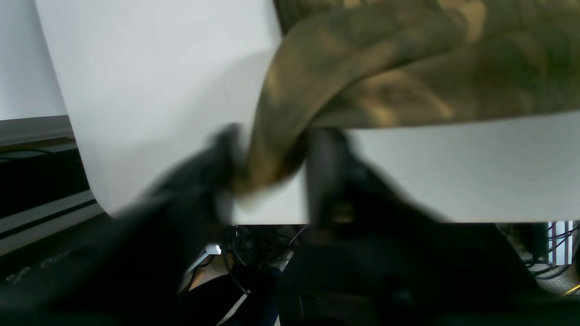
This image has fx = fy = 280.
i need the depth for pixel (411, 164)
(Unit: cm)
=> 18.5 centimetres
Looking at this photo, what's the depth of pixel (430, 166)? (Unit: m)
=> 0.181 metres
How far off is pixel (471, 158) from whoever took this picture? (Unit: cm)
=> 17.2 centimetres
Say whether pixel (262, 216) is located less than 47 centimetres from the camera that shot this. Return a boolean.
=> true
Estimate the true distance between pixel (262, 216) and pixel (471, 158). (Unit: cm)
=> 15.1 centimetres
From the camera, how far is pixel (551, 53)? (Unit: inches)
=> 5.5 inches
